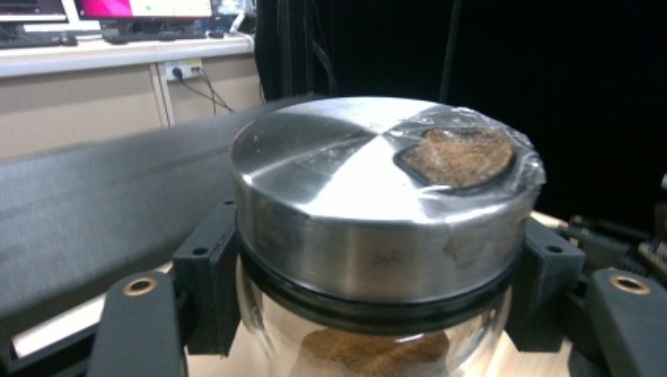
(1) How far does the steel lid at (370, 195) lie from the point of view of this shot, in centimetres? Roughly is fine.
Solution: About 6 cm.
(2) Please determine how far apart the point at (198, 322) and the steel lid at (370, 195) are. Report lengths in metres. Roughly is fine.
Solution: Best guess: 0.05 m.
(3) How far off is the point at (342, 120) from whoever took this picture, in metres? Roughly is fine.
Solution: I'd estimate 0.09 m.
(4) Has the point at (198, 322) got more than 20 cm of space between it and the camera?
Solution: No
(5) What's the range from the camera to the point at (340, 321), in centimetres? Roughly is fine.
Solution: Looks like 6 cm.
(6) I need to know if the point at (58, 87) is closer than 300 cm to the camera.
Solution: Yes
